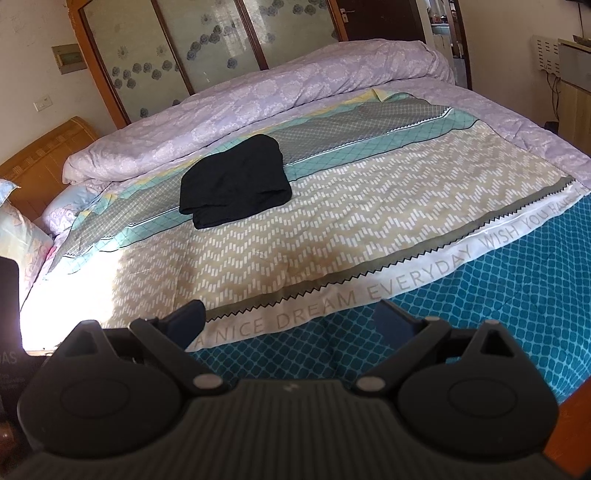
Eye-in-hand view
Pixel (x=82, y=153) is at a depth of 103.2 cm.
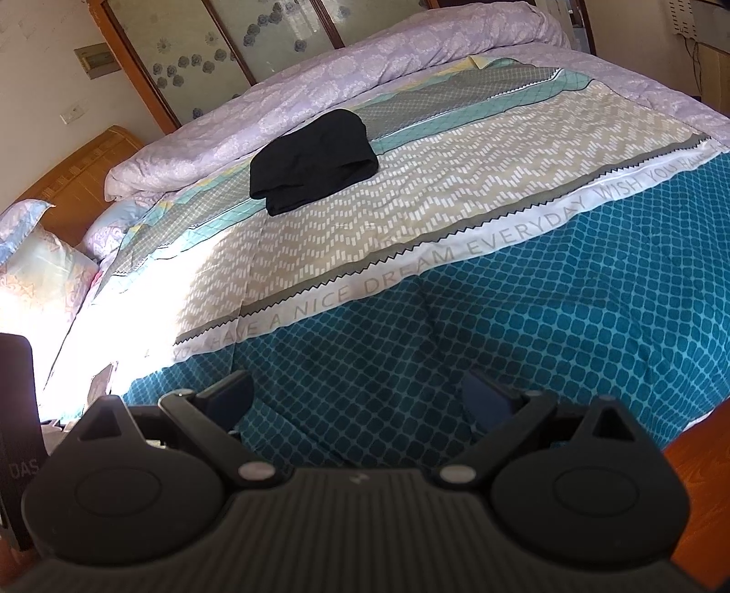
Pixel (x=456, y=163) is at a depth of 43.0 cm.
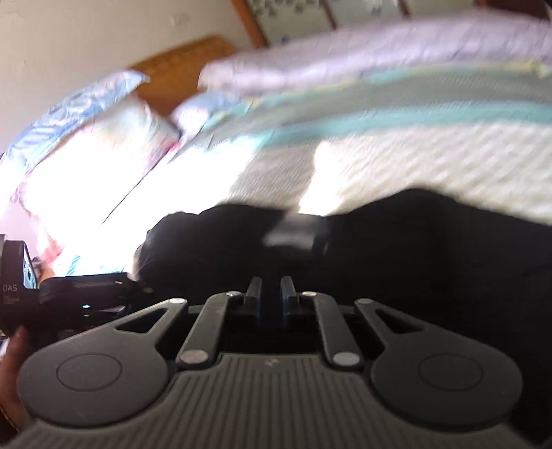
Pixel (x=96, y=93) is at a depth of 65.1 cm.
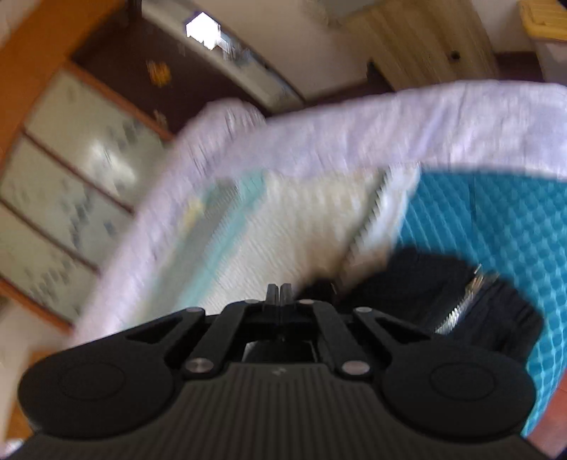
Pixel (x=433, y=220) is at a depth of 19.4 cm.
